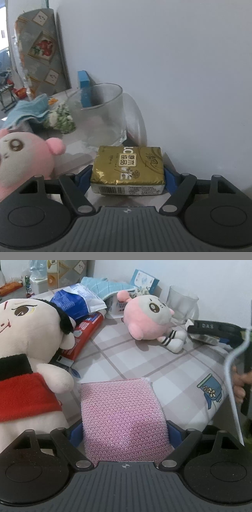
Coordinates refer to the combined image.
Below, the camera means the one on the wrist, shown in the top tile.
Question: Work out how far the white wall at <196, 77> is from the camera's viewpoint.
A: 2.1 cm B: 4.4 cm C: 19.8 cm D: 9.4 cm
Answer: D

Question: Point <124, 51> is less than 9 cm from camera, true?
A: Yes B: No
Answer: B

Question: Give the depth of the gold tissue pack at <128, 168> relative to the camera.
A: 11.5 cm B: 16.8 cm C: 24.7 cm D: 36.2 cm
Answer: A

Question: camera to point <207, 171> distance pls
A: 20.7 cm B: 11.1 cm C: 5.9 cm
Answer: B

